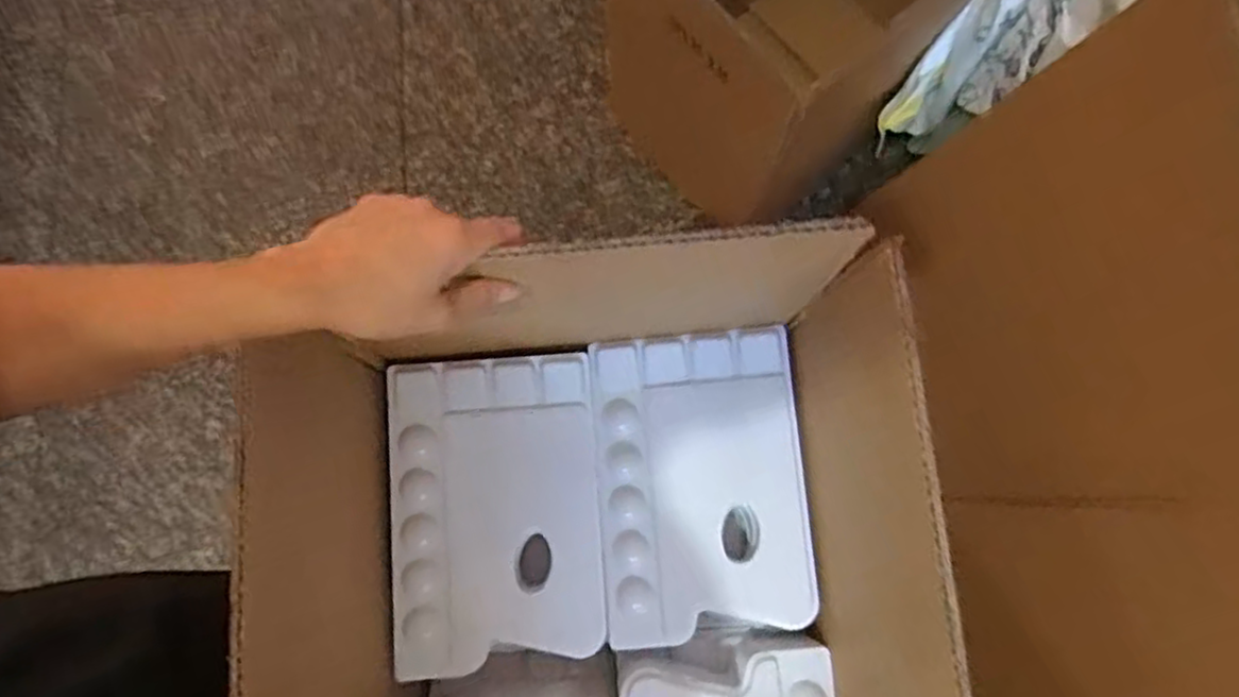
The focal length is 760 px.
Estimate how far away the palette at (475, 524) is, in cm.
59.2
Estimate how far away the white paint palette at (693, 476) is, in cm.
59.8
